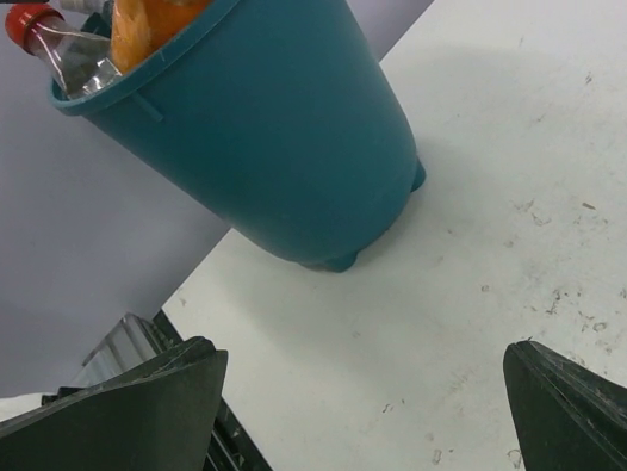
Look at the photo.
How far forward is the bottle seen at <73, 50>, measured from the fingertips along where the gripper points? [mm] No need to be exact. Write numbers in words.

Two hundred ninety-eight millimetres.

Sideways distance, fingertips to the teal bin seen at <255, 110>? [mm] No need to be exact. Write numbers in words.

Seventy-eight millimetres left.

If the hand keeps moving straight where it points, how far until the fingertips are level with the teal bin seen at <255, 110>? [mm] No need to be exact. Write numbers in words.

Two hundred forty millimetres.

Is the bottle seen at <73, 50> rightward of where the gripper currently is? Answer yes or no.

No.

